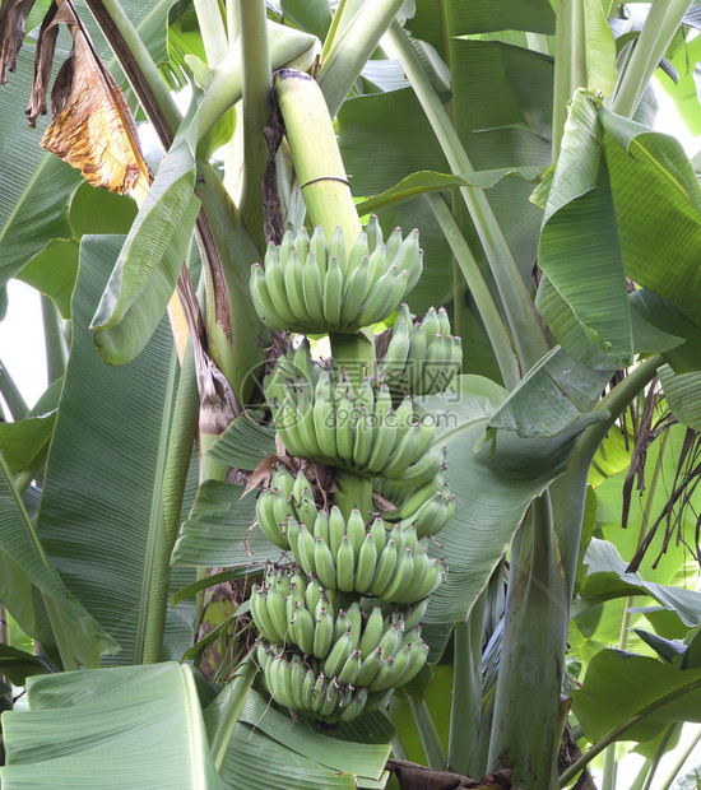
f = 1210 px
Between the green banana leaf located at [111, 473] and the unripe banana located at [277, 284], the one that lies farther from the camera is the green banana leaf.
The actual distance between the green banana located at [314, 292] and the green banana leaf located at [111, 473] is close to 0.73 meters.
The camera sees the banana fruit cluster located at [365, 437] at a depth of 1.75 meters.
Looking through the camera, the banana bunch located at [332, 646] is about 1.75 meters away.
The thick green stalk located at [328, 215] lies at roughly 1.84 meters from the camera.
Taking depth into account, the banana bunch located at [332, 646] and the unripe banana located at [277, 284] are 0.54 meters apart.
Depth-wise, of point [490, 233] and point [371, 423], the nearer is point [371, 423].
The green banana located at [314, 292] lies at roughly 1.79 meters from the camera.
